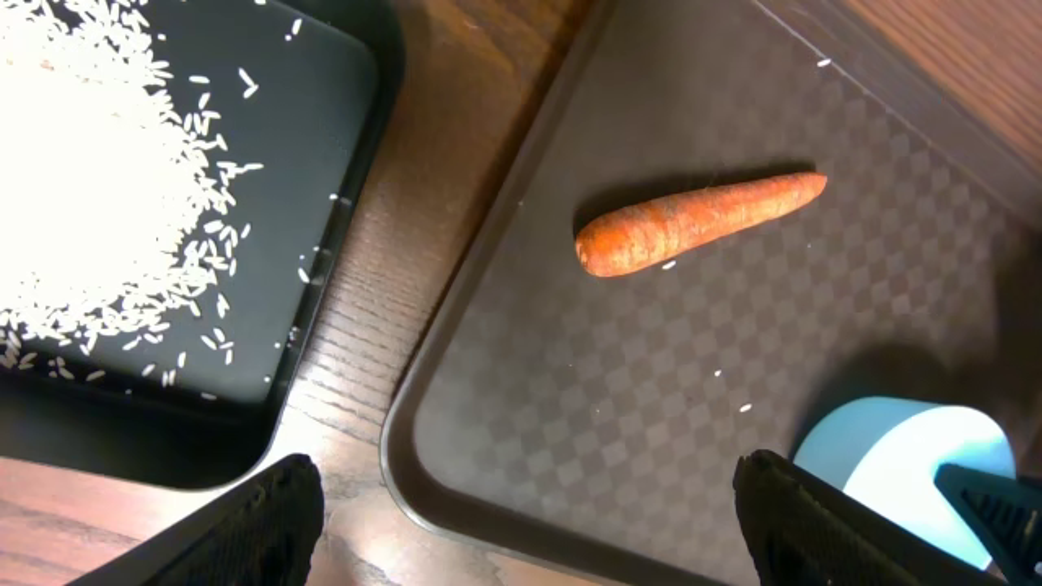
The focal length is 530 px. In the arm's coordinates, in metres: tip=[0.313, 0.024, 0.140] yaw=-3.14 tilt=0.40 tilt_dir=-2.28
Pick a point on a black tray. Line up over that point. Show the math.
Black tray: at (183, 437)
Where the gripper would land: (435, 318)
Offset right in the image ≈ -0.103 m
Offset up in the image ≈ -0.045 m
Image right, in the arm's axes = (cos(yaw), sin(yaw)) = (cos(-3.14), sin(-3.14)) = (-1.000, -0.002)
Image up, in the arm's axes = (-sin(yaw), cos(yaw)) = (0.002, -1.000)
Move = offset right × image right + offset up × image up = -0.103 × (-1.000, -0.002) + (-0.045) × (0.002, -1.000) = (0.103, 0.045) m
Target = tip + move = (0.313, 0.024) + (0.103, 0.045) = (0.416, 0.069) m
Distance to move = √(0.103² + 0.045²) = 0.112 m
Lined up before the move (within 0.02 m)? 0.112 ≥ 0.02, so no
